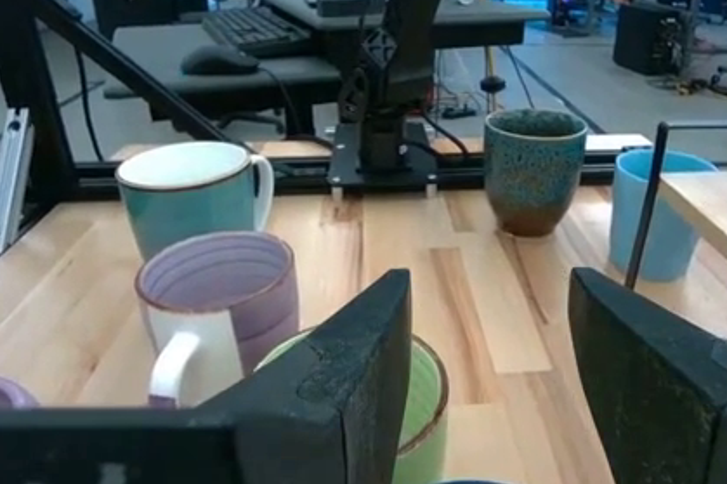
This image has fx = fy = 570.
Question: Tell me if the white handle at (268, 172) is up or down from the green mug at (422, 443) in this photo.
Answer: up

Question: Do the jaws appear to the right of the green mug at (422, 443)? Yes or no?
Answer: yes

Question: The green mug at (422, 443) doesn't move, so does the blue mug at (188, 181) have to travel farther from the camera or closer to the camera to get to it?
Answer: closer

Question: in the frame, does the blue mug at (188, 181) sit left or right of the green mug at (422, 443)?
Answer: left

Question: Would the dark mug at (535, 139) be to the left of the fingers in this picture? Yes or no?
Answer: no

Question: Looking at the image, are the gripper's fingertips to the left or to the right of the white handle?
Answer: right

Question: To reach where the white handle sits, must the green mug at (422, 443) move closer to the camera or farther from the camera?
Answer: farther

